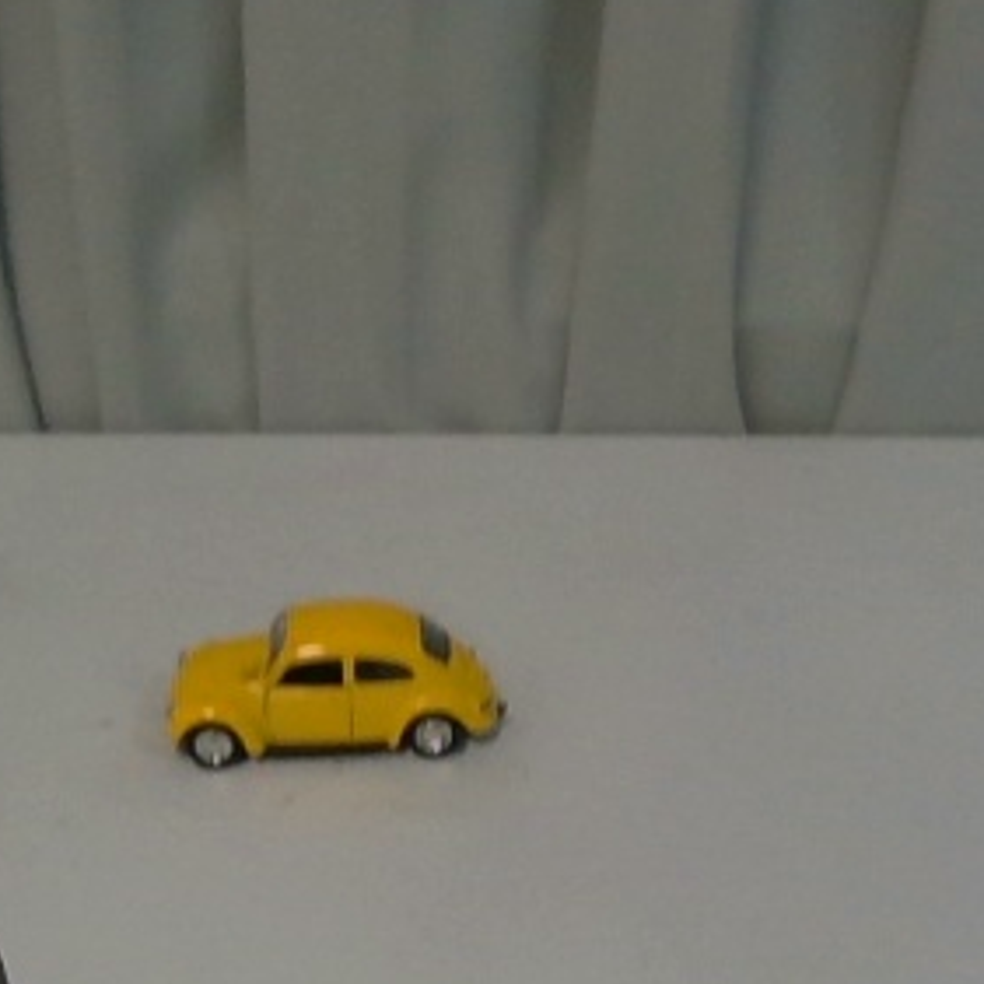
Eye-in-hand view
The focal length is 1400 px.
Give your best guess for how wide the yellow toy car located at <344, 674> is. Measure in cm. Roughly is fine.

5 cm

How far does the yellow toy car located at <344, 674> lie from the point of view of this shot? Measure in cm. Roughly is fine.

46 cm

